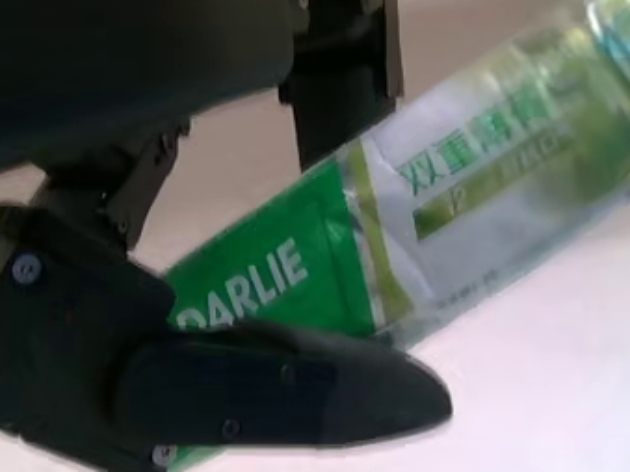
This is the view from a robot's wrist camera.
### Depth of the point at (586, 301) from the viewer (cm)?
29.9

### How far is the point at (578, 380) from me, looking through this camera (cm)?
25.2

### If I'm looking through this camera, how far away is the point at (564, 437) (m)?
0.226

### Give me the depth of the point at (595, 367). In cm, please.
25.8

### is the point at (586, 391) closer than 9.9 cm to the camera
No.

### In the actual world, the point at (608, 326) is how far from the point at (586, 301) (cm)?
2.0

